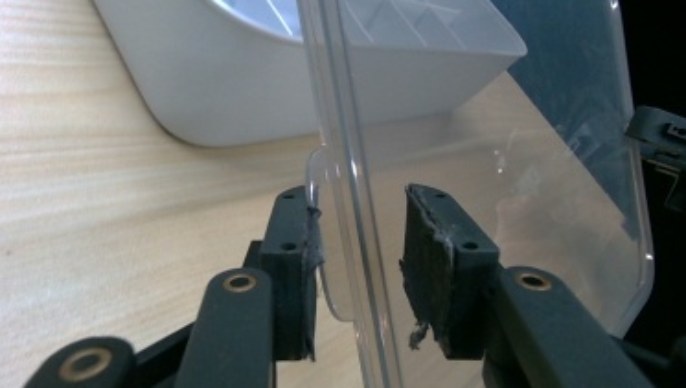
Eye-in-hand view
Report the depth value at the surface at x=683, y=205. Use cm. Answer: 33cm
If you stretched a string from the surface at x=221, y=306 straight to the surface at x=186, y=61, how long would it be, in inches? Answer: 5in
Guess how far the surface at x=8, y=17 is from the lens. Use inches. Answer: 7in
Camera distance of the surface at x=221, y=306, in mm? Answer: 62mm
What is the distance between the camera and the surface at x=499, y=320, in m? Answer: 0.07m
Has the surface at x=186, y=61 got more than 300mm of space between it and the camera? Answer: No
